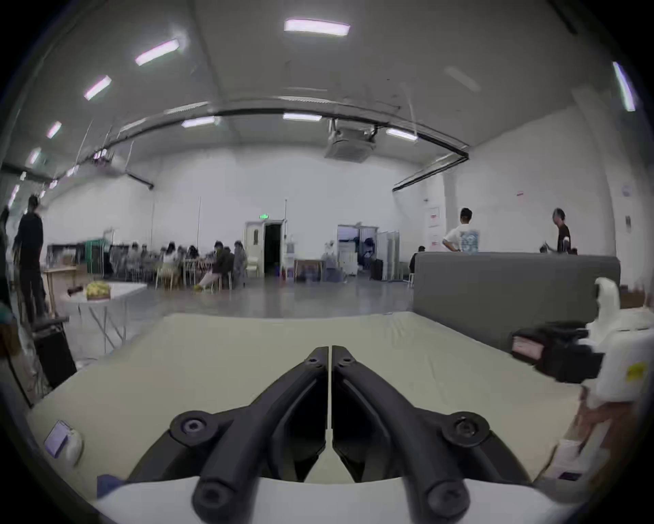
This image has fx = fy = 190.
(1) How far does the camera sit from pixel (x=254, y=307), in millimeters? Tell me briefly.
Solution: From the viewpoint of this photo, pixel (x=254, y=307) is 3477 mm away.
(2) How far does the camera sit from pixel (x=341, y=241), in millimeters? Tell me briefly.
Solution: From the viewpoint of this photo, pixel (x=341, y=241) is 7791 mm away.
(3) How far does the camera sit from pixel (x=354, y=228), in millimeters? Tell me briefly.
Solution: From the viewpoint of this photo, pixel (x=354, y=228) is 7578 mm away.
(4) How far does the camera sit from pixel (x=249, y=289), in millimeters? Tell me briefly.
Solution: From the viewpoint of this photo, pixel (x=249, y=289) is 4966 mm away.
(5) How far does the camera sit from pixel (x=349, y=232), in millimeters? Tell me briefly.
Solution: From the viewpoint of this photo, pixel (x=349, y=232) is 7818 mm away.
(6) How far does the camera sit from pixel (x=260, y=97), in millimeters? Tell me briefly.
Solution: From the viewpoint of this photo, pixel (x=260, y=97) is 2952 mm away.
